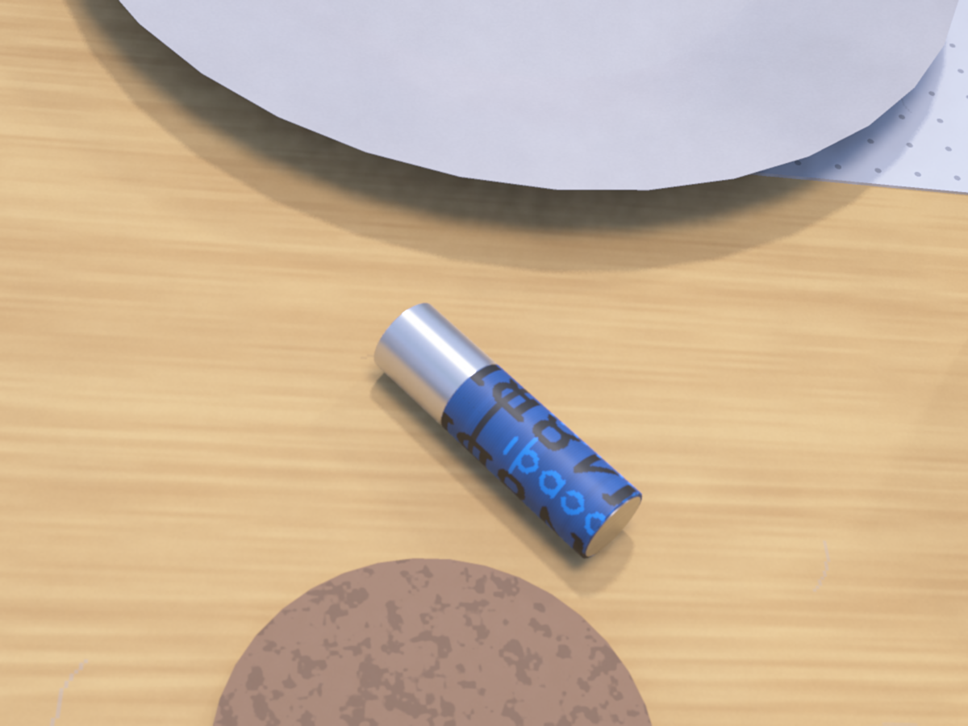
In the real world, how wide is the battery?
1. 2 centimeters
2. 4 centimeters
1
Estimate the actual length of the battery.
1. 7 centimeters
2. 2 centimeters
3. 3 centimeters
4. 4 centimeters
1
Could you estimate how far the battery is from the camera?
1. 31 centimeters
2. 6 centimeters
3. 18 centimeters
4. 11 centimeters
1
